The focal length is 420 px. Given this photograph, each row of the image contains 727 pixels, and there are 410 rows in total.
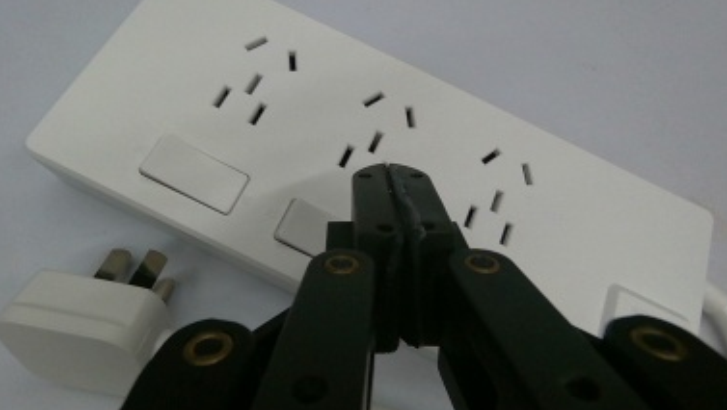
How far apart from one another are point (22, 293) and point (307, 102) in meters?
0.092

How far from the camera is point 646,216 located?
0.143 metres

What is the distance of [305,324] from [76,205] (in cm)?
12.0

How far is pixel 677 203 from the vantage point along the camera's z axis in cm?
14.7

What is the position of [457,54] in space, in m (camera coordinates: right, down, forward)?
(0.041, -0.066, 0.182)

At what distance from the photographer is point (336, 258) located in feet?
0.248

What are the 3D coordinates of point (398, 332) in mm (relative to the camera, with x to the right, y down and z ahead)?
(7, 25, 84)

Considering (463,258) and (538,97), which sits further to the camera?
(538,97)

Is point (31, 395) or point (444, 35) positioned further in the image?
point (444, 35)

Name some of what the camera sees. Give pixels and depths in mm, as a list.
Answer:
- strip [240,129]: 130 mm

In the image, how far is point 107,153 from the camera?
12.2 cm

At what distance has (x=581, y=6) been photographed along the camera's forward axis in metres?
0.202

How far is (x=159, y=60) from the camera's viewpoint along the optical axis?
0.133 m

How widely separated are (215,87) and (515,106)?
4.80 inches

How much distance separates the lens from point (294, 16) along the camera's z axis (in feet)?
0.477

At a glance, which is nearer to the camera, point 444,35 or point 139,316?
point 139,316

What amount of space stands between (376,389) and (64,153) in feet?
0.394

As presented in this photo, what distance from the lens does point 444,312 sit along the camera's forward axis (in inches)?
3.07
